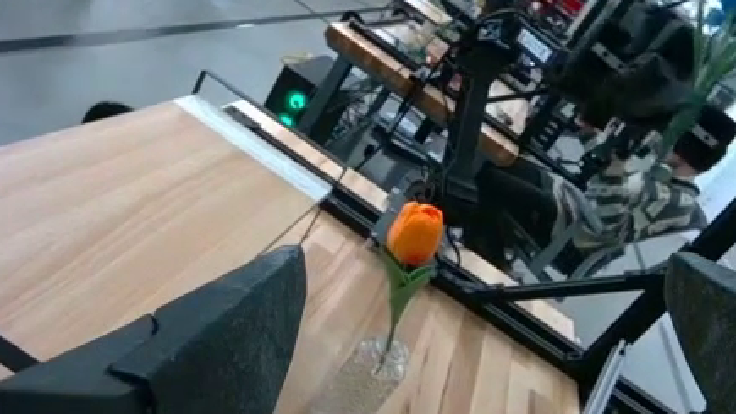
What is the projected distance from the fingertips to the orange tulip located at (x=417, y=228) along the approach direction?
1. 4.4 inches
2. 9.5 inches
2

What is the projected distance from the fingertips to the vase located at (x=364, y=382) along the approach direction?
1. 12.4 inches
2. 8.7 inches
1

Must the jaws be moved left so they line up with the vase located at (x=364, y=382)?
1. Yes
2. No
1

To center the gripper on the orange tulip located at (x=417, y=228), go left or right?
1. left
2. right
1

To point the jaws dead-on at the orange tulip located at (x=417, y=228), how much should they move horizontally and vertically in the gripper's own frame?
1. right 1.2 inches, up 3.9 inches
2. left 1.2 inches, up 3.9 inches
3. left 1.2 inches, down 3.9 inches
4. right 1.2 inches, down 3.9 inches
3

